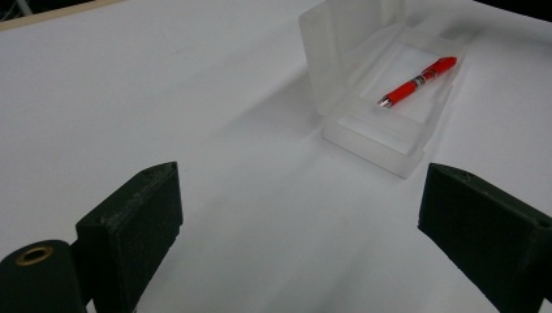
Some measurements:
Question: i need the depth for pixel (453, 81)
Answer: About 296 millimetres.

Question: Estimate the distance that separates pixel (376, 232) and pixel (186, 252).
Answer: About 116 millimetres.

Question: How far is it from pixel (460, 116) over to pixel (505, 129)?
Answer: About 39 millimetres.

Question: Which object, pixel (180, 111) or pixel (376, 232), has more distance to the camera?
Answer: Pixel (180, 111).

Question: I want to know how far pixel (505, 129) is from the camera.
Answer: About 250 millimetres.

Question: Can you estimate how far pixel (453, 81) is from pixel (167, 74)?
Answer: About 294 millimetres.

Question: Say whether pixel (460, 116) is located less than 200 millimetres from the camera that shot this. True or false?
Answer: False.

